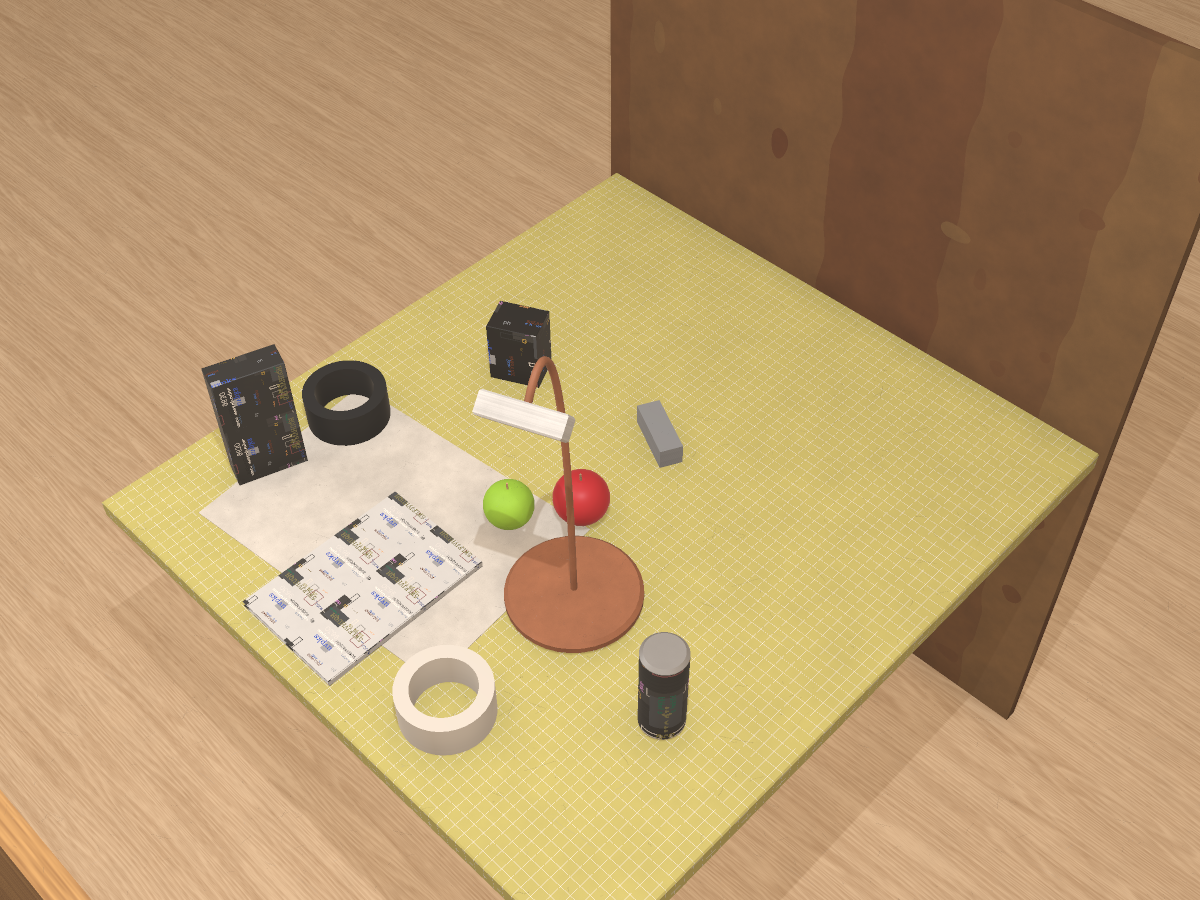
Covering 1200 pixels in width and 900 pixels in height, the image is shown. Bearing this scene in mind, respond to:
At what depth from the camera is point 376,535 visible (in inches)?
68.12

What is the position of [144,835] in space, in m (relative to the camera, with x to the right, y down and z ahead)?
(-0.688, 0.582, 2.160)

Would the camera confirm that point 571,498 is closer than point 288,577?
Yes

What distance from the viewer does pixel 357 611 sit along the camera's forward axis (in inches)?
65.16

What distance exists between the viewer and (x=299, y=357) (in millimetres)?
2853

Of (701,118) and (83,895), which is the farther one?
(701,118)

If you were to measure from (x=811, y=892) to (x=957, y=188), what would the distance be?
1033mm

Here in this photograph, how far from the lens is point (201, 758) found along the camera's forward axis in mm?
2248

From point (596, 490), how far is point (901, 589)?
0.378 metres

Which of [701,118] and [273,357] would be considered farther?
[701,118]

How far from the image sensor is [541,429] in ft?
4.272

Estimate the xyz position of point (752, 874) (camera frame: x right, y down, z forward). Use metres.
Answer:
(0.225, 0.626, 2.110)

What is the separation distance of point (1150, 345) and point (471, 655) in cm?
86.5

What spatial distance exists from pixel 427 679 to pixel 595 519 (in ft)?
0.944

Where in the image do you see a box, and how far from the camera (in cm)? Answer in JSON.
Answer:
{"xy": [255, 413], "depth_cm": 172.7}

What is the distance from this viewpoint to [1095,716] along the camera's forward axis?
228.5 cm

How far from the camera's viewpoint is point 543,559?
5.553 ft

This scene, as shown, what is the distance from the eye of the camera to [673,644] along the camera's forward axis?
1.472 m
